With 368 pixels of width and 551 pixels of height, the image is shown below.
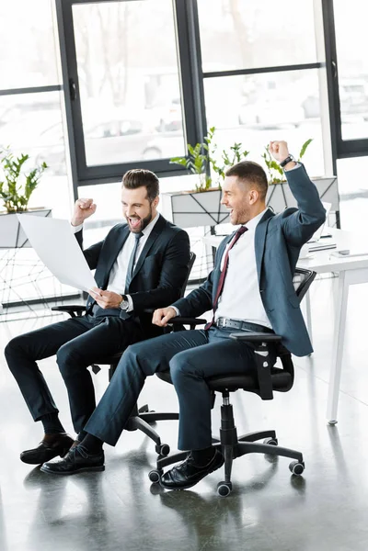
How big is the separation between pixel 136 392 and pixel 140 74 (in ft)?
20.7

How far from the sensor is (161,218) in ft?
19.1

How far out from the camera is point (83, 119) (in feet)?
35.3

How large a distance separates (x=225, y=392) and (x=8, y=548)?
1.05m

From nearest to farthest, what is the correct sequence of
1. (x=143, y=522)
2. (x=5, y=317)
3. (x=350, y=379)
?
(x=143, y=522)
(x=350, y=379)
(x=5, y=317)

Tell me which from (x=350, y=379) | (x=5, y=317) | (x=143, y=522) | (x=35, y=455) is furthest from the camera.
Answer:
(x=5, y=317)

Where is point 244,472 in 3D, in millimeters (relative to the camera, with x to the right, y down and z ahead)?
(242, 793, 5071)

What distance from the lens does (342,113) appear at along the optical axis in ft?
38.0

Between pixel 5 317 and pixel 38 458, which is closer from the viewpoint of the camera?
pixel 38 458

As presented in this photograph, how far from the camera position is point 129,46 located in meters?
10.8

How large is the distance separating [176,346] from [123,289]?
727 mm

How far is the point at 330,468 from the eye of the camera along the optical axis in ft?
16.4

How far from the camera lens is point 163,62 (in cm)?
1094

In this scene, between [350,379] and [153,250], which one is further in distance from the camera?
[350,379]

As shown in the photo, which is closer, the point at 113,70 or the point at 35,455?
the point at 35,455

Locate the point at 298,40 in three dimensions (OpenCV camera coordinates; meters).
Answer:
(1.02, -2.10, 11.26)

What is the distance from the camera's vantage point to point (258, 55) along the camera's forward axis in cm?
1113

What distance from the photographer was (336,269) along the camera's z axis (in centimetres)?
569

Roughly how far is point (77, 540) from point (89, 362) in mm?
1163

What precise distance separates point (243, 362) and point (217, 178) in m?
6.14

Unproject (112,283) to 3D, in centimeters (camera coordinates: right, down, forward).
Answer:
(-33, 4, 584)

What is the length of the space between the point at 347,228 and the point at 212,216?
196cm

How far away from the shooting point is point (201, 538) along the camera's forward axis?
167 inches
